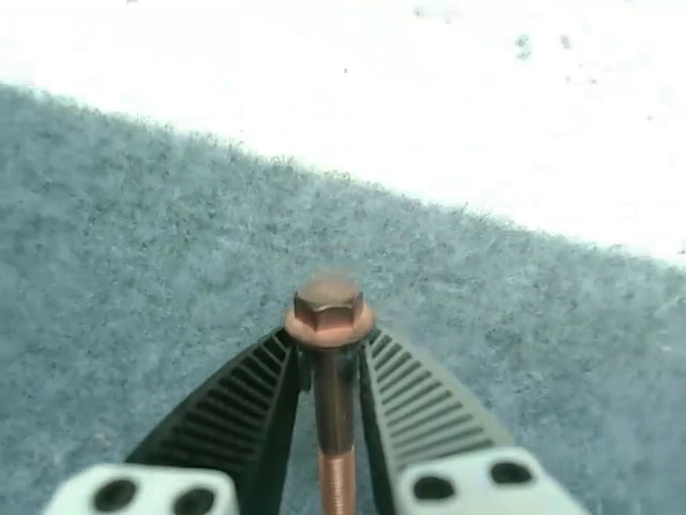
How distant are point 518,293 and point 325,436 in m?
0.090

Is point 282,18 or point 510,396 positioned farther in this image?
point 510,396

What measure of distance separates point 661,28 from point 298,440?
191mm

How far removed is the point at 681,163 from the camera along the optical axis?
163 mm

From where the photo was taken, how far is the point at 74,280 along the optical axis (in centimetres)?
17.3

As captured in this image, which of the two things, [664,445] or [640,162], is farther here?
[664,445]

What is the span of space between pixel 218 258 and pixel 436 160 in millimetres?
83

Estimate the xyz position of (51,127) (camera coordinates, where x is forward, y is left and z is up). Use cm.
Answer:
(15.8, 9.5, 4.2)

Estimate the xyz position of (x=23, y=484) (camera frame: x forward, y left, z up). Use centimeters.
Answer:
(19.6, 13.1, -9.3)

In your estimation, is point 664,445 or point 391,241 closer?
point 391,241

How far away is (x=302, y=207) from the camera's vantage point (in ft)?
0.546

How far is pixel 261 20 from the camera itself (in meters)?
0.150

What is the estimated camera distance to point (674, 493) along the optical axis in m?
0.201

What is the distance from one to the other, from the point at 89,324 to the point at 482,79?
0.529ft

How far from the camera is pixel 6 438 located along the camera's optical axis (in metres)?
0.190

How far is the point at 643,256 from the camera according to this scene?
172mm

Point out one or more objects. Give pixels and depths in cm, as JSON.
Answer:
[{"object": "bolt", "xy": [327, 310], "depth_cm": 11.2}]

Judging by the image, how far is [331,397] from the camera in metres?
0.118
